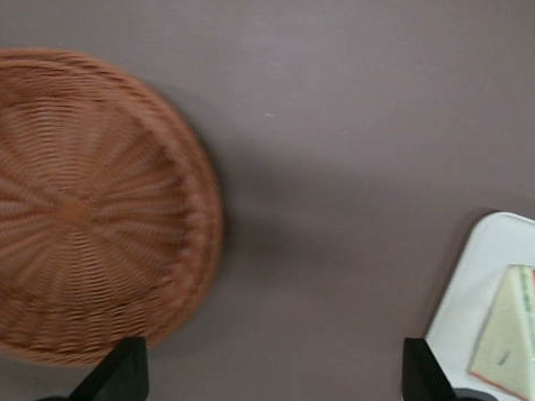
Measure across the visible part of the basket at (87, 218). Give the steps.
True size ≈ 28.7 cm
Edge pixels: (85, 55), (85, 364)
Size in the image = 364 - 55 = 309 px
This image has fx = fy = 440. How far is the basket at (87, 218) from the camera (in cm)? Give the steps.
Distance = focal length × true size / size in the image = 440 × 28.7 / 309 = 40.9 cm
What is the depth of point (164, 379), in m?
0.49
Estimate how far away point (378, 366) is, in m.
0.51
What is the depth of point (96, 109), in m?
0.41
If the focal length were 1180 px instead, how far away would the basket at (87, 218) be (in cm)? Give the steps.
Distance = focal length × true size / size in the image = 1180 × 28.7 / 309 = 109.6 cm
